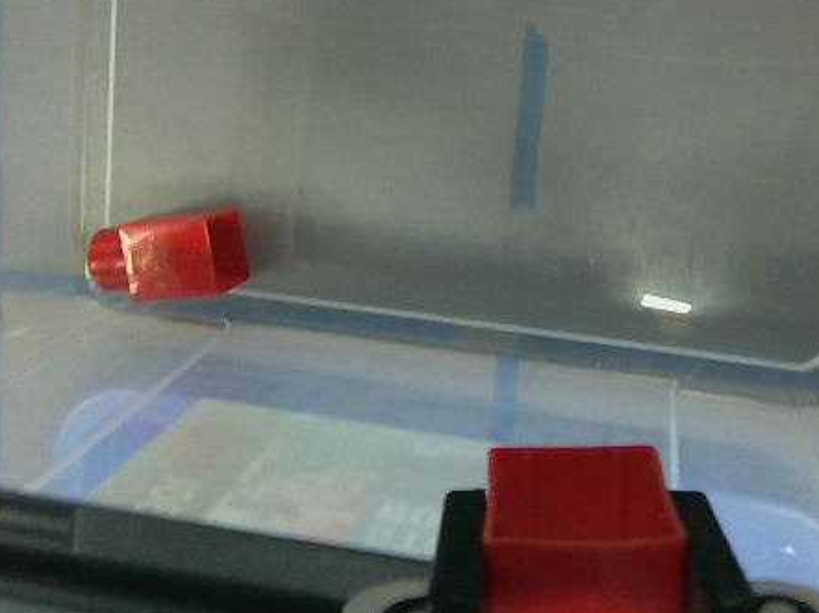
Query: How long is the red block at [173, 256] in actual size in mm?
Result: 61 mm
Query: gripper aperture needed for the red block at [173, 256] in mm?
Result: 32 mm
Query: depth of the red block at [173, 256]
Give it in mm.
Result: 329 mm
